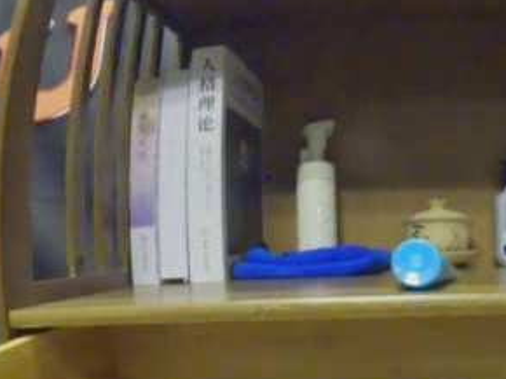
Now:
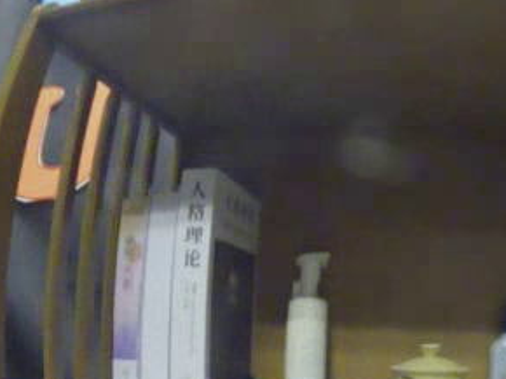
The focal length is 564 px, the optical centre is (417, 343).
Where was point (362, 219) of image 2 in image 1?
[361, 95]
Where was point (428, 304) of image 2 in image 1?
[431, 168]
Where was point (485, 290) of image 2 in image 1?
[486, 153]
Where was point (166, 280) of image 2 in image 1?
[181, 147]
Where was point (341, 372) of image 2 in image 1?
[351, 229]
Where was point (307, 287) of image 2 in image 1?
[314, 153]
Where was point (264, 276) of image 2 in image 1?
[271, 152]
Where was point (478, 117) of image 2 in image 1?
out of view
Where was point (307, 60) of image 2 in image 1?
out of view
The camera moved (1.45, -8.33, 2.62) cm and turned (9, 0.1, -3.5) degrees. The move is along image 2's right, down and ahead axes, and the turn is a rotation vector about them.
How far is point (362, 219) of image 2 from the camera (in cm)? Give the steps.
In image 1: (361, 95)
Lens distortion: too large to triangulate
Depth ≈ 62.6 cm
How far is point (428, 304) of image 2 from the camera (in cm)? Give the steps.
In image 1: (431, 168)
Lens distortion: too large to triangulate
Depth ≈ 63.3 cm
